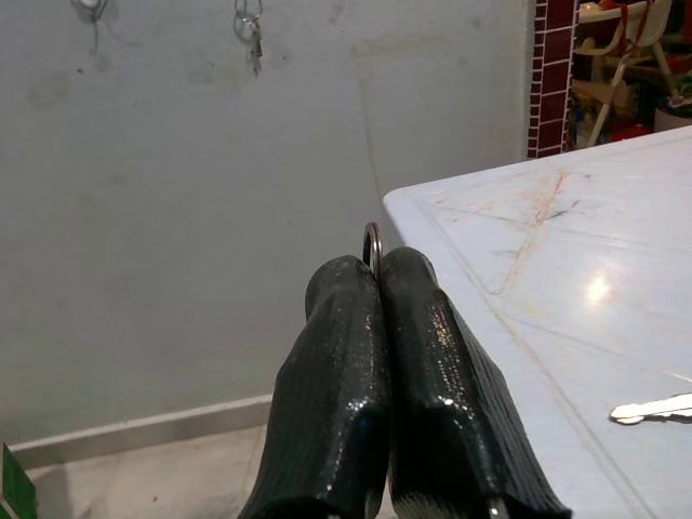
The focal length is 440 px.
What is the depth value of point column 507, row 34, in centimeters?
77.6

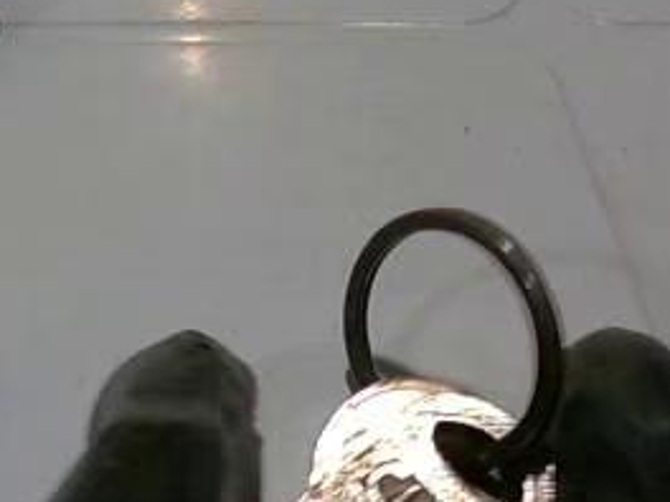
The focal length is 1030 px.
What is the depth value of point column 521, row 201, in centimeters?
12.9

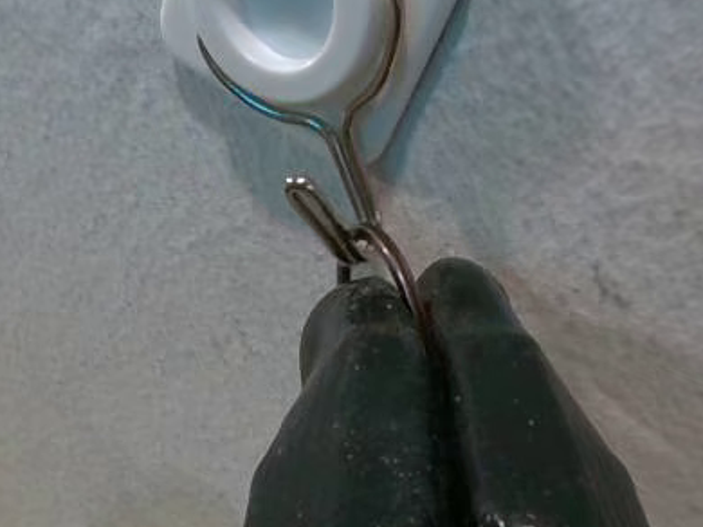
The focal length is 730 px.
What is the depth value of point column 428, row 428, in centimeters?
6.6

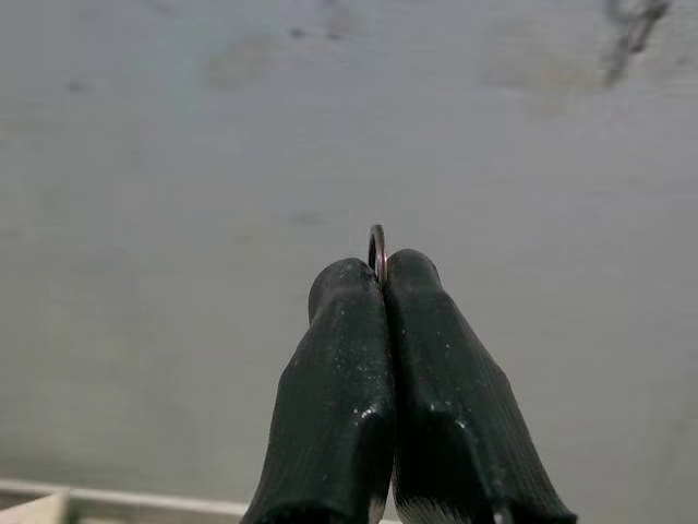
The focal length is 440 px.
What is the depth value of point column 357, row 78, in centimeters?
42.7

